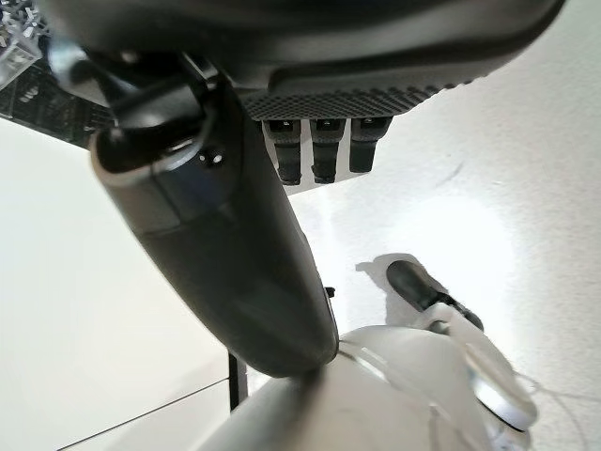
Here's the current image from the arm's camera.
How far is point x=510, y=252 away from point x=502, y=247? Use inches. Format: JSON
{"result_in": 0.6}
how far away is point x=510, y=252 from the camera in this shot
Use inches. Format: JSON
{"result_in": 21.2}
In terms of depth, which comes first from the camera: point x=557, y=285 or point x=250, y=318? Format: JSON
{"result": "point x=250, y=318"}
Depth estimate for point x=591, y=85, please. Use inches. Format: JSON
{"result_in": 20.5}
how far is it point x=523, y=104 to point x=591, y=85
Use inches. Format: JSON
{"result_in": 4.4}
